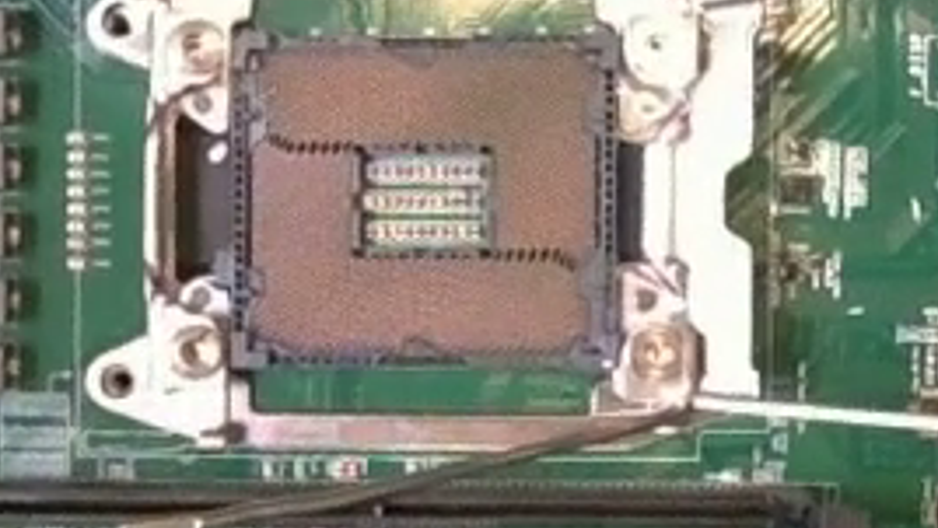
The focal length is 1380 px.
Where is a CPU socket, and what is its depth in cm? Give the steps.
Position in the image: (418, 194)
Endpoints: (236, 197), (614, 197)
Apparent size = 614 - 236 = 378 px
Physical size ≈ 5.8 cm
Distance = focal length × physical size / apparent size = 1380 × 5.8 / 378 = 21.2 cm
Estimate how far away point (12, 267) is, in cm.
21.7
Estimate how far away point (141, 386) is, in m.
0.216
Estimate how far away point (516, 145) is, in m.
0.212
